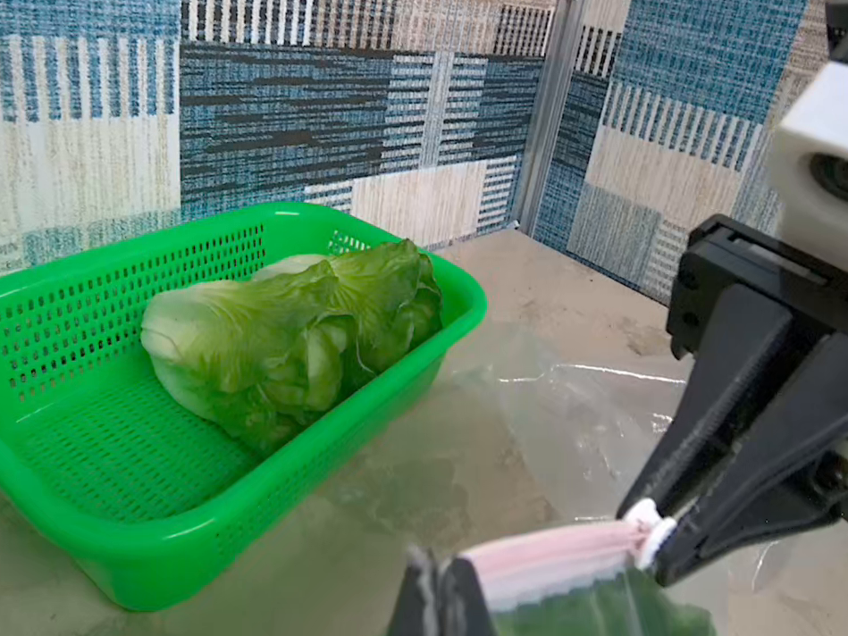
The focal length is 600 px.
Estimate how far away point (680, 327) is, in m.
0.221
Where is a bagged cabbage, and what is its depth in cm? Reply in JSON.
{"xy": [265, 351], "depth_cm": 40.5}
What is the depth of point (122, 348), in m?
0.485
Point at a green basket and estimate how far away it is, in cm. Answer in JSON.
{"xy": [20, 358], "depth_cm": 41.4}
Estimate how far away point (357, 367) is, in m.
0.466
